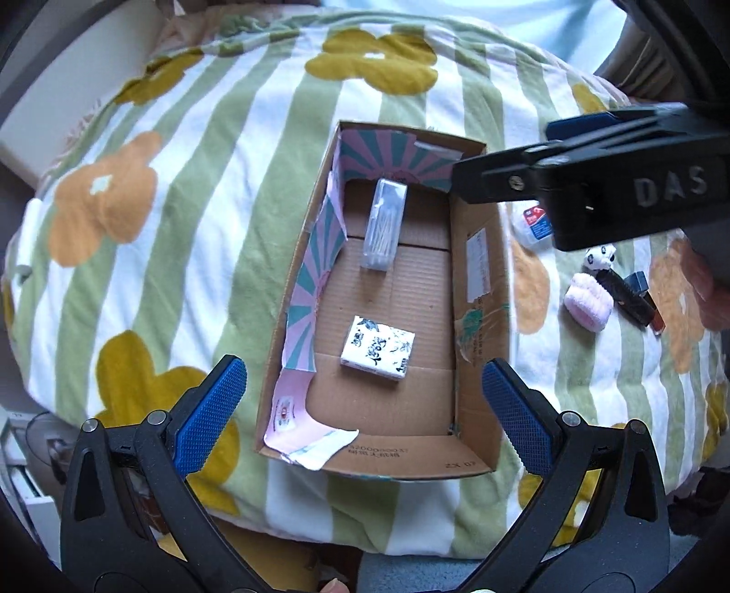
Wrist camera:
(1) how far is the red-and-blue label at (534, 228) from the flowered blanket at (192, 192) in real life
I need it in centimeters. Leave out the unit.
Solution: 41.9
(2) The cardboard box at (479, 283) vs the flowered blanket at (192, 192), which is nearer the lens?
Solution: cardboard box
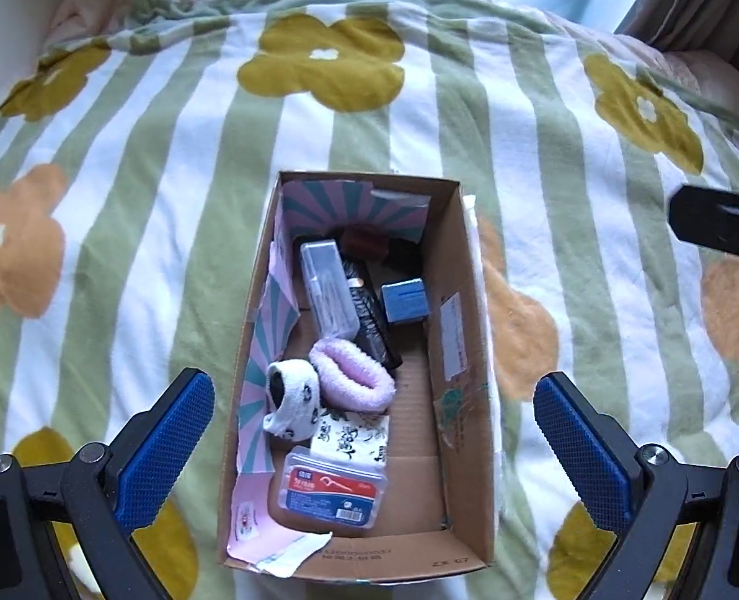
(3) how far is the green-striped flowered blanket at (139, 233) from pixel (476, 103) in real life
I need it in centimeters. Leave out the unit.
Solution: 43.7
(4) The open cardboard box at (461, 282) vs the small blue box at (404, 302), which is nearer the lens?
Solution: open cardboard box
